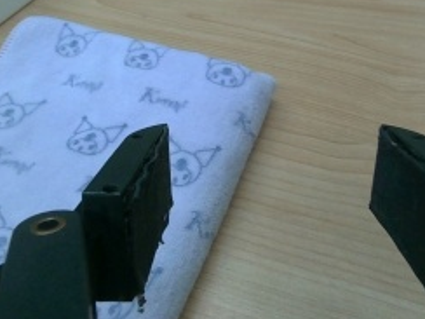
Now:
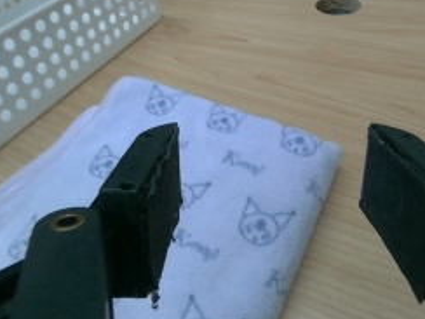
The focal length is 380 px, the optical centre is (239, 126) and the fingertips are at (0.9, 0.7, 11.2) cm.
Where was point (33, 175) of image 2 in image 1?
out of view
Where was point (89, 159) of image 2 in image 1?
out of view
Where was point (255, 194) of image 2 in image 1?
[176, 131]
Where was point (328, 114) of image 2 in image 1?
[264, 48]
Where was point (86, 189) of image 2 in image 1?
out of view
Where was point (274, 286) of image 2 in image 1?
[196, 229]
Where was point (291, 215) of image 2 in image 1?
[216, 150]
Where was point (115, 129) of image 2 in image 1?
[19, 75]
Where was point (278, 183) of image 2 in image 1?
[202, 118]
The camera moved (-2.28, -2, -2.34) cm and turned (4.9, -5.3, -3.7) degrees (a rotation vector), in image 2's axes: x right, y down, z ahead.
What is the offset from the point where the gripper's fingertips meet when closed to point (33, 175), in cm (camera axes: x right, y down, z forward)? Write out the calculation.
Match in image 1: out of view, so can't triangulate
Depth by eye ≈ 23.6 cm
Right of the camera = (x - centre x) · depth / focal length = (33 - 239) · 23.6 / 380 = -12.8 cm
Down from the camera = (y - centre y) · depth / focal length = (175 - 126) · 23.6 / 380 = 3.0 cm
Offset = (right, down, depth) - fingertips = (-12.8, 3.0, 23.6) - (0.9, 0.7, 11.2) = (-13.7, 2.3, 12.4) cm
Between the fingers? no
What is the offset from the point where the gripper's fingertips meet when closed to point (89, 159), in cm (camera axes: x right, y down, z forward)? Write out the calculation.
Match in image 1: out of view, so can't triangulate
Depth by eye ≈ 24.0 cm
Right of the camera = (x - centre x) · depth / focal length = (89 - 239) · 24.0 / 380 = -9.5 cm
Down from the camera = (y - centre y) · depth / focal length = (159 - 126) · 24.0 / 380 = 2.1 cm
Offset = (right, down, depth) - fingertips = (-9.5, 2.1, 24.0) - (0.9, 0.7, 11.2) = (-10.4, 1.4, 12.8) cm
Between the fingers? no
